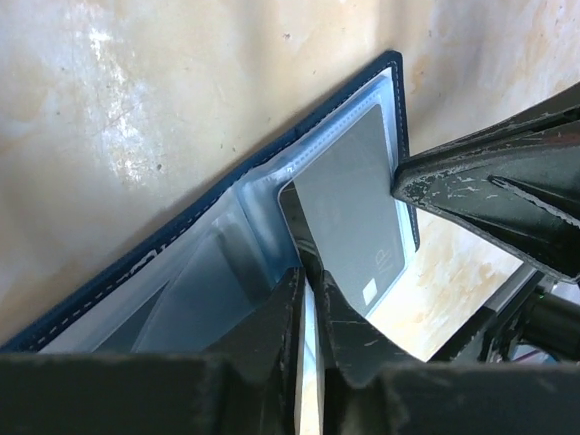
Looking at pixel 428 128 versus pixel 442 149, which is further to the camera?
pixel 428 128

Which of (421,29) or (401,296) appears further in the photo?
(401,296)

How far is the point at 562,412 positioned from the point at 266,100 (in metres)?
0.110

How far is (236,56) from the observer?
0.113 m

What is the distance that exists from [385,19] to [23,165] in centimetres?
12.1

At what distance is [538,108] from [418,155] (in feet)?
0.150

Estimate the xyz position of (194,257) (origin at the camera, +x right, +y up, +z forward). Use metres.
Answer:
(-0.026, -0.011, 0.121)

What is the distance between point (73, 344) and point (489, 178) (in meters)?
0.141

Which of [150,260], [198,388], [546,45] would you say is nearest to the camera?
[198,388]

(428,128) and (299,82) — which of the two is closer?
(299,82)

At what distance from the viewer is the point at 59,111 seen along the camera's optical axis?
8.9cm

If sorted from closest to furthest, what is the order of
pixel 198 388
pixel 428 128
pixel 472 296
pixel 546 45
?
pixel 198 388 < pixel 428 128 < pixel 546 45 < pixel 472 296

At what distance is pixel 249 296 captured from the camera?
0.140 metres

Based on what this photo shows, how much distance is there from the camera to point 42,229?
94 millimetres

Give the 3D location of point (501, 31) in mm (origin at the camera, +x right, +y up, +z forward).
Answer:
(108, 95, 216)

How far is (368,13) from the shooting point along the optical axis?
142mm

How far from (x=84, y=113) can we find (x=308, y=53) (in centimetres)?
6.7

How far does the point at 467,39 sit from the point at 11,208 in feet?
0.622

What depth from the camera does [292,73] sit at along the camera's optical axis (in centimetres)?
12.8

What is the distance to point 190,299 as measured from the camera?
124 millimetres

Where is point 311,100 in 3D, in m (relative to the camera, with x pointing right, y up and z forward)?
(0.007, 0.037, 0.137)

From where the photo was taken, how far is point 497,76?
23.0 cm

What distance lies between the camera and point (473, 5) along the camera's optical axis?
0.187m
